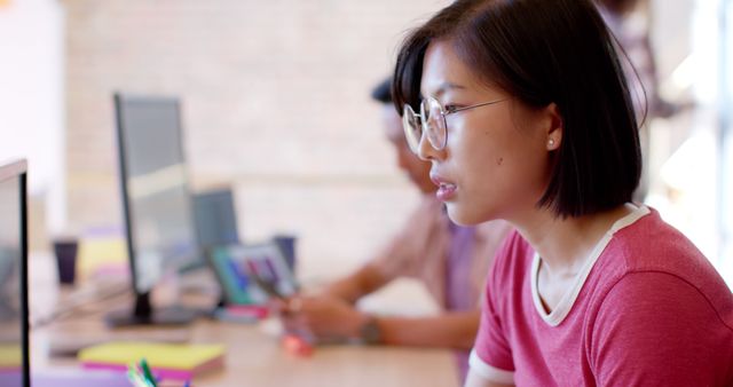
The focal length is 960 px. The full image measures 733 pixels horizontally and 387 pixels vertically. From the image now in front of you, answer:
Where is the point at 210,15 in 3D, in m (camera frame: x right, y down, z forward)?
(-0.84, -0.96, 5.14)

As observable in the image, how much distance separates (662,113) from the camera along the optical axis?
371 cm

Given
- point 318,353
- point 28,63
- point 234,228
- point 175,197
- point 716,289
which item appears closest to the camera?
point 716,289

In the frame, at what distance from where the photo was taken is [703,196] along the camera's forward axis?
525 centimetres

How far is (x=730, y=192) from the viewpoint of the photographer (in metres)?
4.92

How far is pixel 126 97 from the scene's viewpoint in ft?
7.02

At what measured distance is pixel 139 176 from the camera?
2.18m

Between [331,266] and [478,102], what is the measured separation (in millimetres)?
2378

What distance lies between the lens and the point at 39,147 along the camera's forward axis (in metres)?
4.70

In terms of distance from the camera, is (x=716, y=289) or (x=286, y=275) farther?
(x=286, y=275)

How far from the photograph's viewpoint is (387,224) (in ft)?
17.4

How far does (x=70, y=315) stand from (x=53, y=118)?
9.59 ft

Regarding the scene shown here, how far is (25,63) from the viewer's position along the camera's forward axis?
453cm

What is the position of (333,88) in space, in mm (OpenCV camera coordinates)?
(-176, -565, 5156)

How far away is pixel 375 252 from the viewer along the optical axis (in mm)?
2637

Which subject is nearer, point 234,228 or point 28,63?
point 234,228

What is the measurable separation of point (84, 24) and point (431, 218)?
10.9 feet

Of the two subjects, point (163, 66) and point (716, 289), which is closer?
point (716, 289)

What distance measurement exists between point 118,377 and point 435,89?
810mm

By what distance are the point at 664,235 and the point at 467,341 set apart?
1079mm

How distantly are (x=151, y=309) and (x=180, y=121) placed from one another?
56cm

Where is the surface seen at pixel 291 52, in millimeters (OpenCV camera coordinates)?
(-404, -763, 5156)

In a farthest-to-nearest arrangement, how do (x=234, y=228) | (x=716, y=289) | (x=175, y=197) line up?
(x=234, y=228)
(x=175, y=197)
(x=716, y=289)
